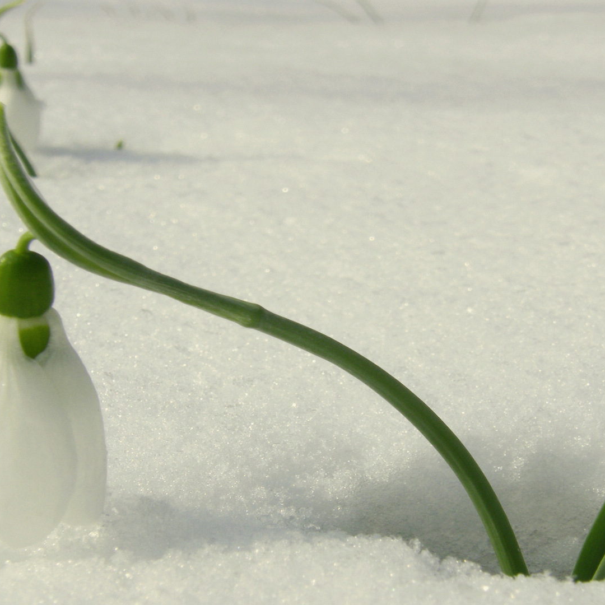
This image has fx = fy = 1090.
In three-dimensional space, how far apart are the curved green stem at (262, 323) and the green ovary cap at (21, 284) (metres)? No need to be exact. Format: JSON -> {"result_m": 0.02}
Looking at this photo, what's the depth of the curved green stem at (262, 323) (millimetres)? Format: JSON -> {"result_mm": 91}
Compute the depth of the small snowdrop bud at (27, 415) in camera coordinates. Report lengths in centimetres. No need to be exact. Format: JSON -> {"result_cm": 9}
